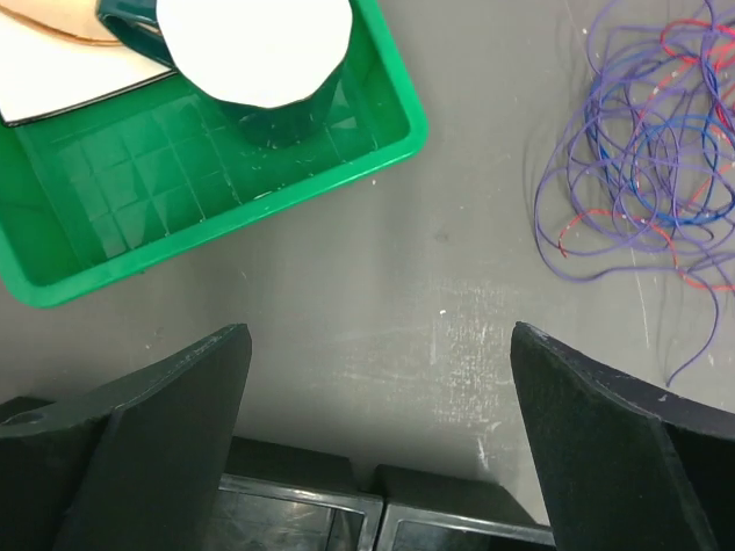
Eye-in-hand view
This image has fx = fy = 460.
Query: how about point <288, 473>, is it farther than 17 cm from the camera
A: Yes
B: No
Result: A
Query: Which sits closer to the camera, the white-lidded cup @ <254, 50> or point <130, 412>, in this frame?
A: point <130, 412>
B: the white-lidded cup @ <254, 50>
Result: A
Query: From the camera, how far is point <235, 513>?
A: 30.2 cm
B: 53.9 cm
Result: A
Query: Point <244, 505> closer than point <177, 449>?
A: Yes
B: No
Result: B
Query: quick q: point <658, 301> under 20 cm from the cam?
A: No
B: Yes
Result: A
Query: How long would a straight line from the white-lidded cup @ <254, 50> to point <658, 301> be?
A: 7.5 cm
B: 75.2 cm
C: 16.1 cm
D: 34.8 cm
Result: D
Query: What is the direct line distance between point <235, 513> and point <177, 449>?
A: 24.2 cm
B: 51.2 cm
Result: A
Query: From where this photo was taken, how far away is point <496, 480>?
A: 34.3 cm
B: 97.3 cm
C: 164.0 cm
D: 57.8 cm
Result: A
